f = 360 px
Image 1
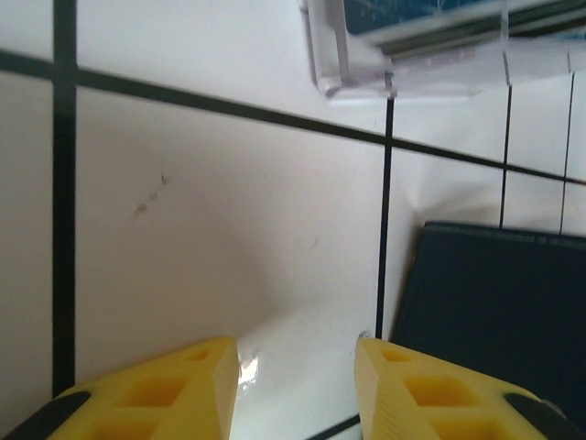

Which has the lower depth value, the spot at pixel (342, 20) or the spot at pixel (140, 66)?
the spot at pixel (140, 66)

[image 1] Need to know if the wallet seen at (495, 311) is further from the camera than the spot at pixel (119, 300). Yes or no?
yes

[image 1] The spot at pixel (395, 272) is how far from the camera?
approximately 13.8 cm

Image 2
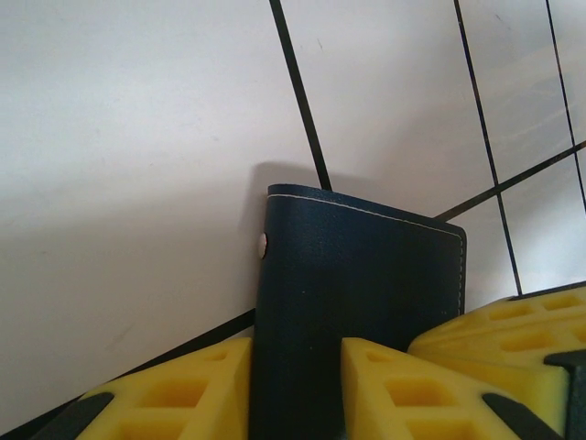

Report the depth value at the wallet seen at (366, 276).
approximately 9.6 cm

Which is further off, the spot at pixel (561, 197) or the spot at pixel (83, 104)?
the spot at pixel (561, 197)

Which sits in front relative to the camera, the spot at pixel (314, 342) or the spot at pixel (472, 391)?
the spot at pixel (472, 391)

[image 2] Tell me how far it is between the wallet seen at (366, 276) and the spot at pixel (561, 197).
approximately 17.2 cm

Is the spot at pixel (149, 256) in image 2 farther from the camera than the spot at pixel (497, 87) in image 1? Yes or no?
no

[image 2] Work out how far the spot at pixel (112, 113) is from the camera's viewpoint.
approximately 7.8 cm

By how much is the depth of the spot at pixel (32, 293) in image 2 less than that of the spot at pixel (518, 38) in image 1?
2.7 cm

